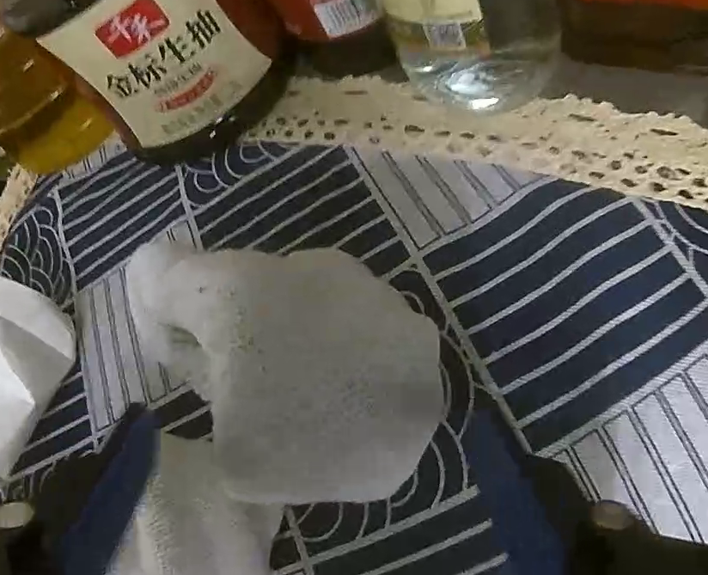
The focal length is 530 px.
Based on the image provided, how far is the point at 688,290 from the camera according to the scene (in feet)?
0.45

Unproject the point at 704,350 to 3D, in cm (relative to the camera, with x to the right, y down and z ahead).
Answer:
(10.4, 1.9, 13.0)

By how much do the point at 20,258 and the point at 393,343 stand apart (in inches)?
9.52

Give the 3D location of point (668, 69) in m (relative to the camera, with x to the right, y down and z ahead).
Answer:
(0.123, -0.082, 0.164)

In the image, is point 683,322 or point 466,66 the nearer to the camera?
point 683,322

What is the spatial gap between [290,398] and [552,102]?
0.477 ft

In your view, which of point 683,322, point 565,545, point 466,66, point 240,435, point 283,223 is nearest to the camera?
point 565,545

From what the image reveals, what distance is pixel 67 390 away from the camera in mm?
211

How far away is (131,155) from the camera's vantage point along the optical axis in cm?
25.9

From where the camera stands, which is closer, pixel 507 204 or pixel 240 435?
pixel 240 435

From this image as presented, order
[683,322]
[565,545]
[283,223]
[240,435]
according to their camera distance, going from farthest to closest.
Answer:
1. [283,223]
2. [683,322]
3. [240,435]
4. [565,545]

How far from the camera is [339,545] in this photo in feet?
0.48

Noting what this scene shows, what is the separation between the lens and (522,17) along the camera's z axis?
5.99 inches

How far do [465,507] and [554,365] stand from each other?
4.8 cm

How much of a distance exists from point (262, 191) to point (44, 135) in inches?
6.34

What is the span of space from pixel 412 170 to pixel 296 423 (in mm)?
112

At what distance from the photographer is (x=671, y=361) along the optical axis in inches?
5.24

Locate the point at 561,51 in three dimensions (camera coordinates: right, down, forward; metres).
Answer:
(0.082, -0.090, 0.178)

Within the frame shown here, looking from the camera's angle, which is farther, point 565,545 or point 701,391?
point 701,391

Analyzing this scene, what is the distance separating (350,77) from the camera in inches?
8.75

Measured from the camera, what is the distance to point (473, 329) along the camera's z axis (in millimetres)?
160

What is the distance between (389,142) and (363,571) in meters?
0.15

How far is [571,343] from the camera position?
5.79 inches
